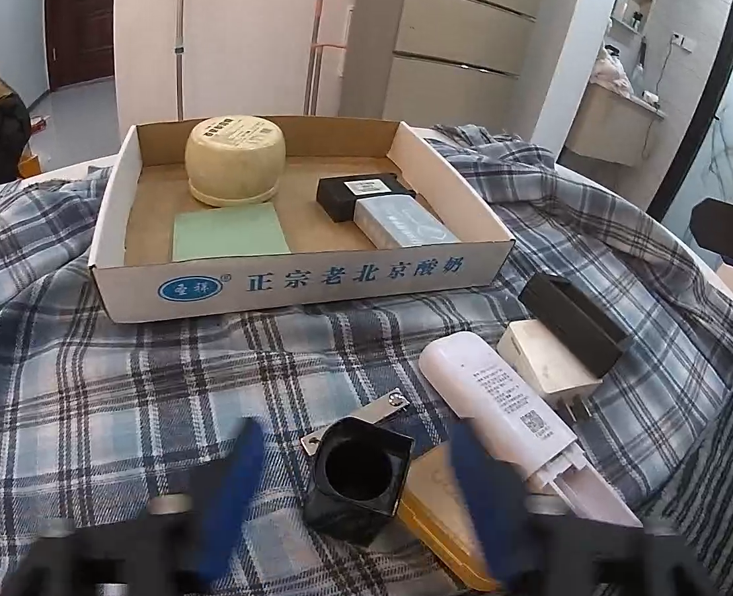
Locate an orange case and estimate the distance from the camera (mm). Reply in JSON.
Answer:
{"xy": [445, 509], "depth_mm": 127}

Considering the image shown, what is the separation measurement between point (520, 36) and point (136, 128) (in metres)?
1.409

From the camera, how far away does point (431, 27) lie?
1072 mm

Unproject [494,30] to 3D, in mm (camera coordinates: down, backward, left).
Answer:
(-921, -1122, -440)

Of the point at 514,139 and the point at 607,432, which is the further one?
the point at 514,139

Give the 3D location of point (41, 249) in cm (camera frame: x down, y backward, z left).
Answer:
(-3.6, -20.4, 21.4)

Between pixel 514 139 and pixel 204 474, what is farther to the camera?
pixel 514 139

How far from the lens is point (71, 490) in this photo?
12.1 cm

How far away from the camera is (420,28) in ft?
3.493

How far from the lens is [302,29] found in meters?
1.330

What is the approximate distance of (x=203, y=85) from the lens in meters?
1.340

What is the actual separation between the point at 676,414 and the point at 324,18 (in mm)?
1670

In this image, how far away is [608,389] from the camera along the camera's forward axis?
21.5 cm

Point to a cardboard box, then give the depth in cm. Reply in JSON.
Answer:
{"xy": [306, 281], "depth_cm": 20.2}

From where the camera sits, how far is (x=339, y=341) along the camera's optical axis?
202 millimetres

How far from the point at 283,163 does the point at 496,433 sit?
0.224 metres

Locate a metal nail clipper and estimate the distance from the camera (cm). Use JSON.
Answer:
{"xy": [383, 408], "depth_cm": 17.3}

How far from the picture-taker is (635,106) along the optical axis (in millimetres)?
1604

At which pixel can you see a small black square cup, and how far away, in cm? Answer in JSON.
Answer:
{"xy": [359, 483], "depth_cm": 12.9}

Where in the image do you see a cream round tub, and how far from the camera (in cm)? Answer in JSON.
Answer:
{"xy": [234, 159], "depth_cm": 24.2}

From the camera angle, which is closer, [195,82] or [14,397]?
[14,397]

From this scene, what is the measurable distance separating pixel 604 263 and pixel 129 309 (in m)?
0.370
